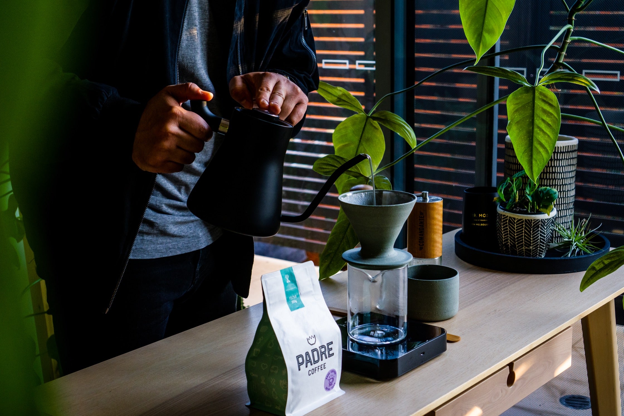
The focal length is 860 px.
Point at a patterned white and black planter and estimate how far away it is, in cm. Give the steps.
Position in the image: (553, 176)
Edges: (508, 136), (573, 217)
Size in pixels = √((573 − 508)² + (217 − 136)²) = 104 px
Physical size ≈ 21.6 cm
Distance from the camera = focal length × physical size ÷ size in pixels = 860 × 21.6 ÷ 104 = 178.6 cm
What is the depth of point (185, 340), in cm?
138.0
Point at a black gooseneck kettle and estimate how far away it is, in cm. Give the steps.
Position in the image: (249, 174)
Edges: (248, 234), (250, 110)
Size in pixels = √((250 − 248)² + (234 − 110)²) = 124 px
Physical size ≈ 16.7 cm
Distance from the camera = focal length × physical size ÷ size in pixels = 860 × 16.7 ÷ 124 = 115.8 cm
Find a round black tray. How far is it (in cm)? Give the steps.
Position in the image: (528, 262)
Edges: (457, 256), (608, 250)
Size in pixels = √((608 − 457)² + (256 − 250)²) = 151 px
Physical size ≈ 29.5 cm
Distance from the camera = focal length × physical size ÷ size in pixels = 860 × 29.5 ÷ 151 = 168.0 cm
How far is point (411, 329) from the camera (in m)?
1.33
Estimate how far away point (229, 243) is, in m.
1.65
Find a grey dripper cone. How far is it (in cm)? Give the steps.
Position in the image: (377, 227)
Edges: (377, 191), (377, 269)
Size in pixels = 269 − 191 = 78 px
Physical size ≈ 11.5 cm
Distance from the camera = focal length × physical size ÷ size in pixels = 860 × 11.5 ÷ 78 = 126.8 cm
